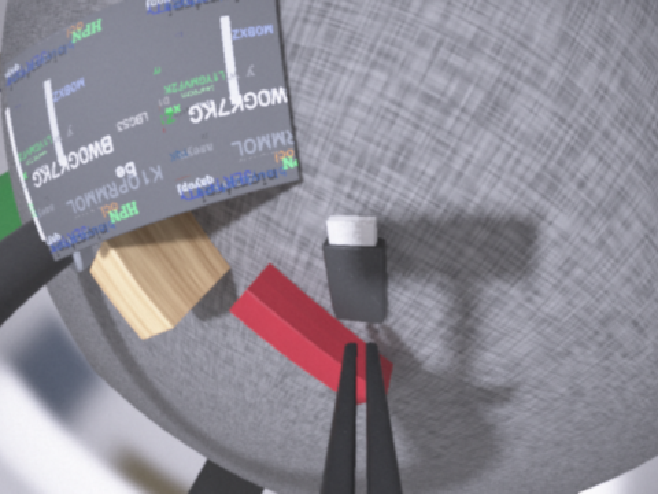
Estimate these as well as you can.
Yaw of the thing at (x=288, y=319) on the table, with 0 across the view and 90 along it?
39°
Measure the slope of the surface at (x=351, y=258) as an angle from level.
0°
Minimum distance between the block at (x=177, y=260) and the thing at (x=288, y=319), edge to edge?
0.6 in
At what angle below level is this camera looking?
54°
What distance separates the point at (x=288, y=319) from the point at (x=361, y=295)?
1.4 in
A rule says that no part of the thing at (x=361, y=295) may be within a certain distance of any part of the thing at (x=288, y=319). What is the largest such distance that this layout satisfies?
0.3 in
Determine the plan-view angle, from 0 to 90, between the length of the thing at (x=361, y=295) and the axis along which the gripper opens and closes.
86°
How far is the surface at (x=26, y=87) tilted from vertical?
50°
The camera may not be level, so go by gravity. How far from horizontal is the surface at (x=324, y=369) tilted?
0°
